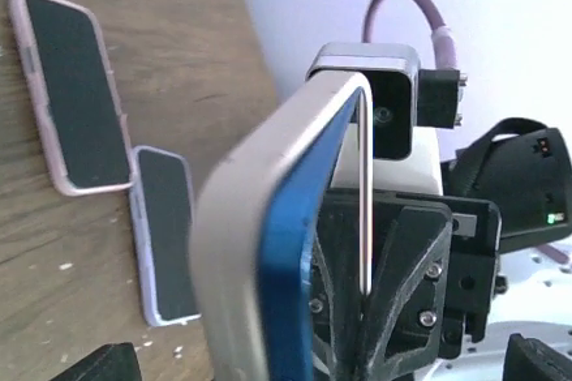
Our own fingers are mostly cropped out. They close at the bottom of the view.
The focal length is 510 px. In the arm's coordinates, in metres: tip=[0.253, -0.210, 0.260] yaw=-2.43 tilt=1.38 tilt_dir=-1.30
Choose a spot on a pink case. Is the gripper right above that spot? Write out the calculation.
Pink case: pixel (72, 89)
Spot straight below the gripper: left of the picture
Offset right in the picture ≈ 0.064 m
Offset up in the picture ≈ 0.259 m
Picture right, in the arm's axes = (cos(yaw), sin(yaw)) = (cos(-2.43), sin(-2.43)) = (-0.757, -0.653)
Picture up, in the arm's axes = (-sin(yaw), cos(yaw)) = (0.653, -0.757)
Move = offset right * picture right + offset up * picture up = 0.064 * (-0.757, -0.653) + 0.259 * (0.653, -0.757) = (0.121, -0.238) m
Target = tip + move = (0.253, -0.210) + (0.121, -0.238) = (0.374, -0.448) m
Distance to move = sqrt(0.121^2 + (-0.238)^2) = 0.267 m
Lined up (within 0.02 m)? 0.267 >= 0.02, so no
